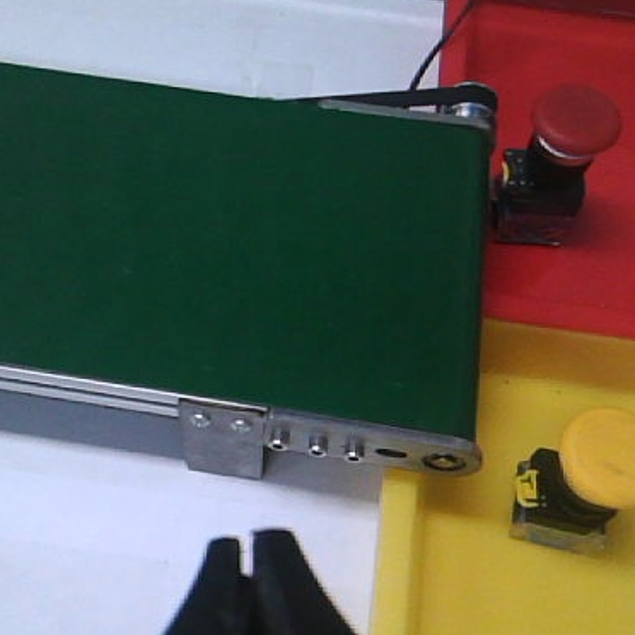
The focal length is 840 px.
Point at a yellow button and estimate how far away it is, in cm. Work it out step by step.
Position in the image: (615, 458)
Endpoints: (615, 408), (615, 507)
Apparent span = 507 - 408 = 99 px
Real span ≈ 3.6 cm
Distance from the camera = focal length × real span / apparent span = 840 × 3.6 / 99 = 30.5 cm
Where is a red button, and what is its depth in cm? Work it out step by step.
Position in the image: (577, 118)
Endpoints: (533, 120), (620, 120)
Apparent span = 620 - 533 = 87 px
Real span ≈ 3.6 cm
Distance from the camera = focal length × real span / apparent span = 840 × 3.6 / 87 = 34.8 cm
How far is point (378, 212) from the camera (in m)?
0.351
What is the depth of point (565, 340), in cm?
37.6
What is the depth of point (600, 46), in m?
0.490
